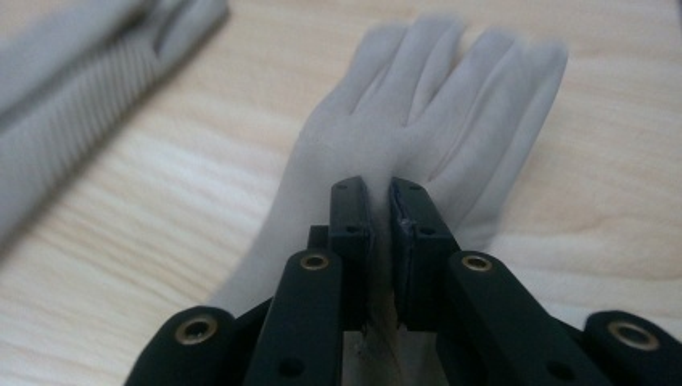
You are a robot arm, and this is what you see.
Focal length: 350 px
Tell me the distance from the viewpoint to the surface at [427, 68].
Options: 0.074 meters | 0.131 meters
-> 0.131 meters
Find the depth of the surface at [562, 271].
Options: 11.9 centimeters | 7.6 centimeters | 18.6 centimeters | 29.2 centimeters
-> 11.9 centimeters
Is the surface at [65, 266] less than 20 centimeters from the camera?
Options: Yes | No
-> Yes
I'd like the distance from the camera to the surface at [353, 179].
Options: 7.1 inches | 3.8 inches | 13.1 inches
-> 3.8 inches
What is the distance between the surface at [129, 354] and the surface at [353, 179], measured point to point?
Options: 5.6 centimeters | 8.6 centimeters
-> 8.6 centimeters
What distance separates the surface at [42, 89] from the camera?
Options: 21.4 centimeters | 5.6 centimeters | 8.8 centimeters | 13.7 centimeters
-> 13.7 centimeters
